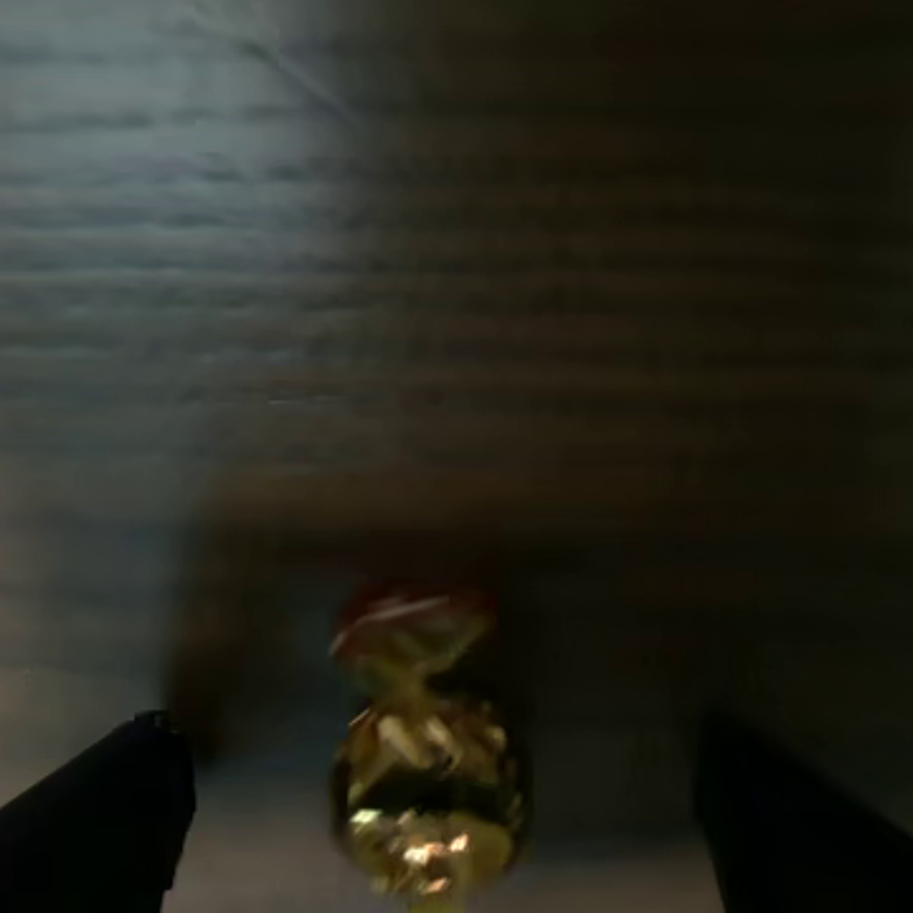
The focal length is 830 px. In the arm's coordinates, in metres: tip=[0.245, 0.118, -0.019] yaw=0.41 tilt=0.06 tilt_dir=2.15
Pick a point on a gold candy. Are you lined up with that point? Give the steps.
Gold candy: pixel (424, 774)
Where the gripper would land: (457, 719)
Offset right in the picture ≈ -0.003 m
Offset up in the picture ≈ 0.003 m
Picture right, in the arm's axes = (cos(yaw), sin(yaw)) = (cos(0.41), sin(0.41)) = (0.917, 0.399)
Picture up, in the arm's axes = (-sin(yaw), cos(yaw)) = (-0.399, 0.917)
Move = offset right * picture right + offset up * picture up = -0.003 * (0.917, 0.399) + 0.003 * (-0.399, 0.917) = (-0.004, 0.002) m
New position = tip + move = (0.245, 0.118) + (-0.004, 0.002) = (0.241, 0.120) m
Length of the move = sqrt((-0.004)^2 + 0.002^2) = 0.004 m
Lined up (within 0.02 m)? 0.004 < 0.02, so yes
